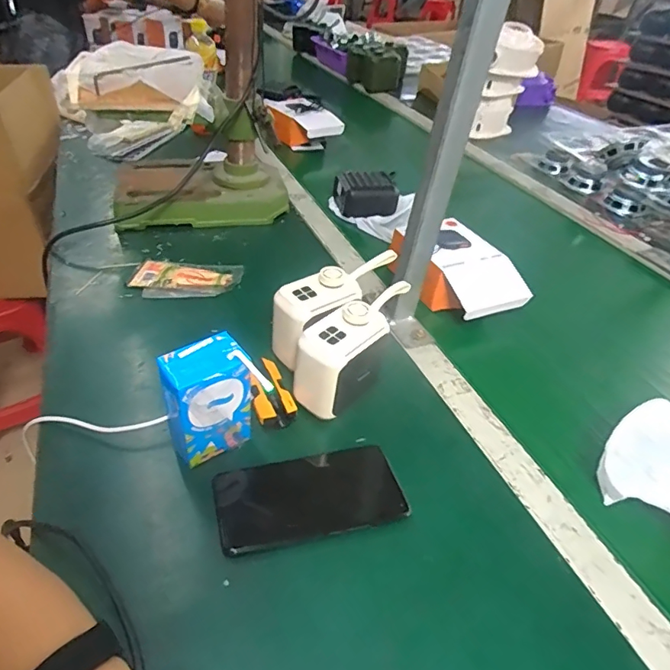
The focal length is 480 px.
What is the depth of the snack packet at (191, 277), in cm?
65.0
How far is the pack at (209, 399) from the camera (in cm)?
41.3
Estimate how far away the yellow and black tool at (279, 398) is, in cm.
48.0
